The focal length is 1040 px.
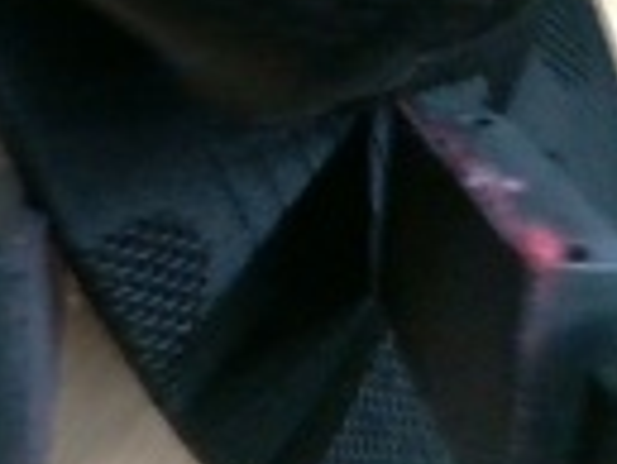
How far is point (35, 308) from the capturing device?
82 mm

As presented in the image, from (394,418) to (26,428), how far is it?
0.071 m

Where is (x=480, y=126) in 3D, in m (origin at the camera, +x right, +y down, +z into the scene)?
(0.016, -0.010, 0.102)

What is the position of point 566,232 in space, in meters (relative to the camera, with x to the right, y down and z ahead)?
(0.019, 0.000, 0.085)

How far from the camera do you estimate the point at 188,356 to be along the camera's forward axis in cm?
12.2

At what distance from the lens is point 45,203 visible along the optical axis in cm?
8.9

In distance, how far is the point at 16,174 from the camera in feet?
0.296

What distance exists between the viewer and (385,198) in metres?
0.114

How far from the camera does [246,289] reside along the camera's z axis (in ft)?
0.410

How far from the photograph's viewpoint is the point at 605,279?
80 mm

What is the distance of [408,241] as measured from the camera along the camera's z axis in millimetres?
104

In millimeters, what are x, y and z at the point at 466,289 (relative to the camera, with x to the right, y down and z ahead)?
(13, 5, 91)

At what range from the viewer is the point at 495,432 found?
0.288ft

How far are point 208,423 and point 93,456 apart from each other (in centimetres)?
5.8
